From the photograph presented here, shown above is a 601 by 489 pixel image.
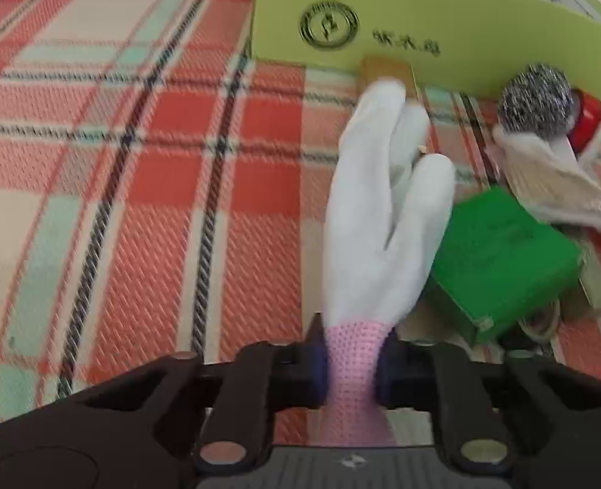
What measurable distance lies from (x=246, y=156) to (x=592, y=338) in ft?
0.65

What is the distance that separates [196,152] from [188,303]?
8.1 centimetres

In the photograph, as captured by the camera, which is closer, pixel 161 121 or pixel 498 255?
pixel 498 255

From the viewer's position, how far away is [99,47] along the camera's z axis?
253 mm

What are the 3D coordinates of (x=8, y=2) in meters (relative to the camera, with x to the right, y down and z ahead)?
(-0.266, -0.202, 0.284)

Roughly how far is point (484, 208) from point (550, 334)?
0.205ft

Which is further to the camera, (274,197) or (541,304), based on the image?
(274,197)

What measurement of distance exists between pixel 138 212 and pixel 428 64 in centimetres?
19.9

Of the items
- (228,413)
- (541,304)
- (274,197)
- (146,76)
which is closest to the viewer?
(228,413)

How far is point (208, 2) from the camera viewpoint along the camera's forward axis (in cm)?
30.3

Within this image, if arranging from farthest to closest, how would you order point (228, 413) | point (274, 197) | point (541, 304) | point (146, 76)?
1. point (146, 76)
2. point (274, 197)
3. point (541, 304)
4. point (228, 413)

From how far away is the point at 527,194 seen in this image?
188mm

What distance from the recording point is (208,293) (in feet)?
0.58

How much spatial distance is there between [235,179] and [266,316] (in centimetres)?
7.1

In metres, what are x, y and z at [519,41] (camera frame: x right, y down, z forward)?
(0.138, -0.130, 0.237)

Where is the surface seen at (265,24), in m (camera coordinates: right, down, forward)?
(-0.024, -0.129, 0.241)

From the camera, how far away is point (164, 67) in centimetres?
24.8

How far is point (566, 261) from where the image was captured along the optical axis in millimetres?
153

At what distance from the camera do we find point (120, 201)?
7.57 inches

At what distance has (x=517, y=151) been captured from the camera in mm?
225

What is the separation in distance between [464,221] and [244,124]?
12.5 centimetres

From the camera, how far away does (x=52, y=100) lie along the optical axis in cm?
22.0

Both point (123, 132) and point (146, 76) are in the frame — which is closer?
point (123, 132)
